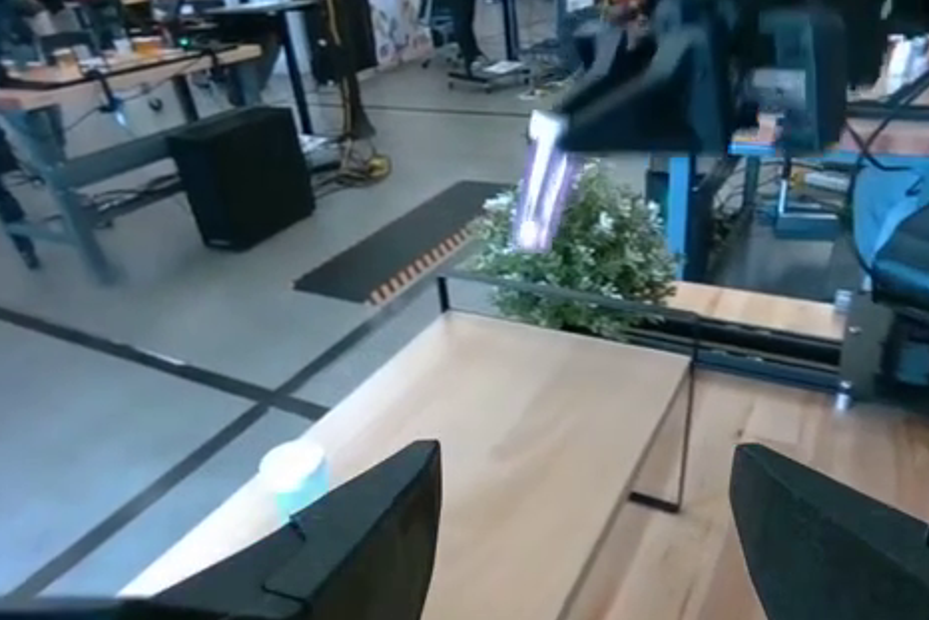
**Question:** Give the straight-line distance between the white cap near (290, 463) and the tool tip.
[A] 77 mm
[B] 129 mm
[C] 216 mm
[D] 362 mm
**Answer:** [C] 216 mm

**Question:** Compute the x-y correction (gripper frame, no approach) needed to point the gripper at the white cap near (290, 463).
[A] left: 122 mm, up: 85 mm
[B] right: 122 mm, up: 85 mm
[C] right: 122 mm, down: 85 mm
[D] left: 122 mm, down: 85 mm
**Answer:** [D] left: 122 mm, down: 85 mm

